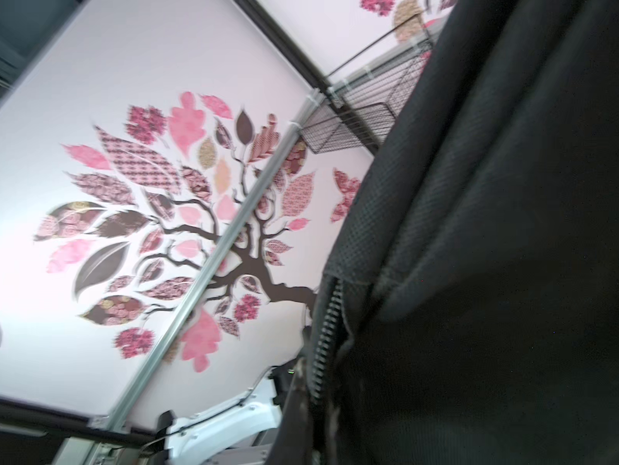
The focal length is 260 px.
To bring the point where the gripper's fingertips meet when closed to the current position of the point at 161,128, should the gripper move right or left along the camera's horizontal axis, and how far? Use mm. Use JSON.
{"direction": "left", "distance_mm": 363}

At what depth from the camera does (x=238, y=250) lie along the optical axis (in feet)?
2.476

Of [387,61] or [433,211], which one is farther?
[387,61]

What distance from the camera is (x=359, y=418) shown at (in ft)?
0.242

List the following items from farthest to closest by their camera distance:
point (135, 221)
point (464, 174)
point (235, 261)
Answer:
point (235, 261) > point (135, 221) > point (464, 174)

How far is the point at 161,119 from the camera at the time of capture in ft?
2.057

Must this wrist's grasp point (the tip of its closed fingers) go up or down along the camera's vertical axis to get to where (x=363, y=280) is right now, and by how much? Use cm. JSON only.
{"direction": "up", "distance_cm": 3.7}

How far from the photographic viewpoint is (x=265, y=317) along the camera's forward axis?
823mm

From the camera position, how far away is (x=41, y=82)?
20.90 inches

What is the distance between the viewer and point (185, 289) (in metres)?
0.713

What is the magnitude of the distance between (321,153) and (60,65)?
62.2cm

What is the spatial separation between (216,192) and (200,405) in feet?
1.891

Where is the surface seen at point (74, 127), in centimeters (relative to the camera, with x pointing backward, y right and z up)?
(-56.4, -50.2, 21.0)

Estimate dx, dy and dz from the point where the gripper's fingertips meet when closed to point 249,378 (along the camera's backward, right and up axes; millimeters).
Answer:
(-735, -195, -376)

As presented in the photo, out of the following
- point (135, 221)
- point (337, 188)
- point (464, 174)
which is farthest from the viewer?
point (337, 188)

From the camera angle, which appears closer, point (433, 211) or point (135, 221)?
point (433, 211)

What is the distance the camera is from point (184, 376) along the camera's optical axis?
29.42 inches

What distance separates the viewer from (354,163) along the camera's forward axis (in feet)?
2.882

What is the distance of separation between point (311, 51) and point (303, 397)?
817 millimetres

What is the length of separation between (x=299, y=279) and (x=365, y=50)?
0.622 m

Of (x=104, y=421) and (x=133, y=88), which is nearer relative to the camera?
(x=133, y=88)

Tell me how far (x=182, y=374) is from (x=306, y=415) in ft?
2.699

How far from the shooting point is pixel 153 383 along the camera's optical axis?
71.5 centimetres

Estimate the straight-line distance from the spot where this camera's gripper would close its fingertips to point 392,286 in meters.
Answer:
0.044

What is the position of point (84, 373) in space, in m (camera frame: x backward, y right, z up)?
(-0.651, -0.542, -0.317)

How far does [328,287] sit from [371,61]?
2.242ft

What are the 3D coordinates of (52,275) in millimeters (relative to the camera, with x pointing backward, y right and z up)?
(-593, -569, -89)
